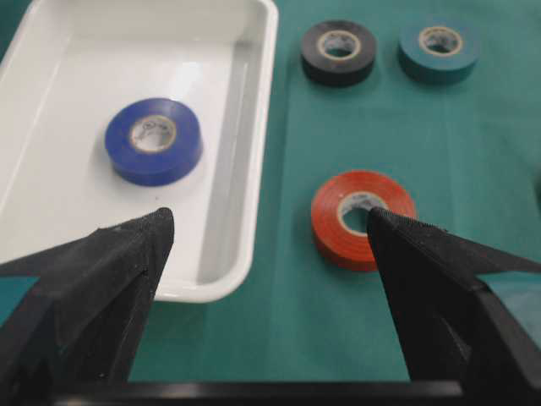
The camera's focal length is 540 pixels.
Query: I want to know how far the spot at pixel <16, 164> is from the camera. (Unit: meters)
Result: Estimated at 0.437 m.
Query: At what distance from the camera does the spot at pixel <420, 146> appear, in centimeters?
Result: 43.7 cm or so.
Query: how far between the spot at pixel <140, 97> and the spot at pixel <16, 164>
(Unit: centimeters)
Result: Just about 11.7 cm.
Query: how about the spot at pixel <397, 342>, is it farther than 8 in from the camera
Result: yes
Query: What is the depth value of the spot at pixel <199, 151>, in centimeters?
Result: The spot at pixel <199, 151> sits about 42.7 cm away.
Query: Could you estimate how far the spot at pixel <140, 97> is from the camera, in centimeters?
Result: Depth: 47.4 cm.
